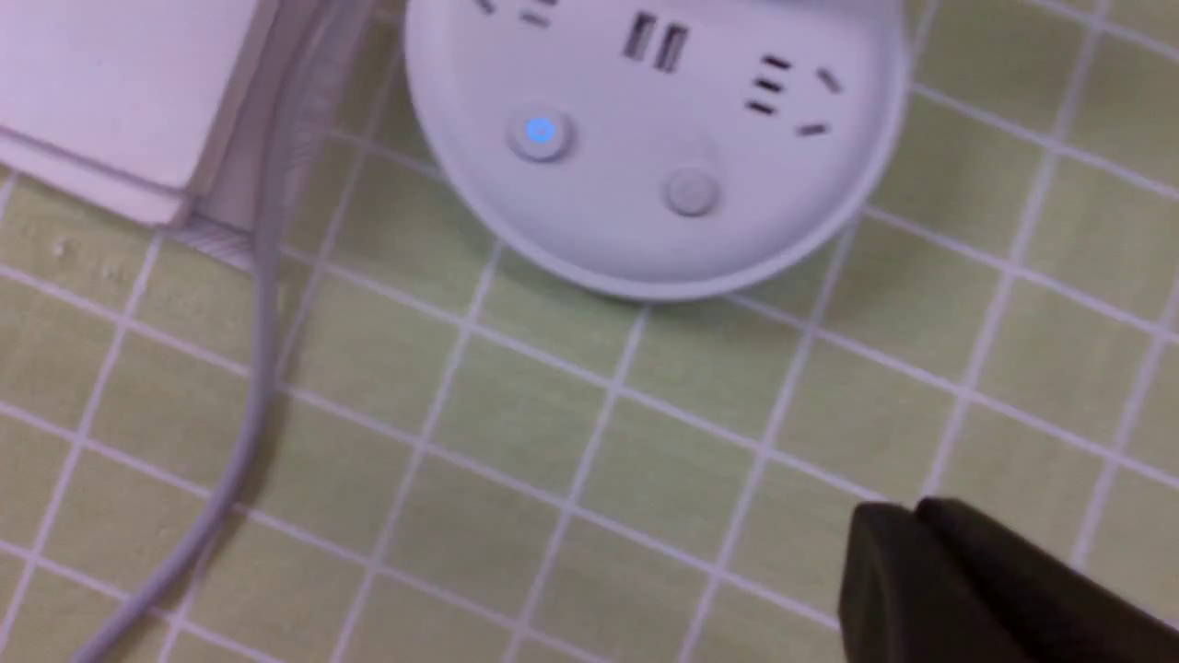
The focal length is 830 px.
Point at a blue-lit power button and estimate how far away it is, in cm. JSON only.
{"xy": [542, 127], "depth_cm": 21.6}
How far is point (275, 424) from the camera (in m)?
0.248
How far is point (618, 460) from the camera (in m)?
0.248
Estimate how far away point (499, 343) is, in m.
0.247
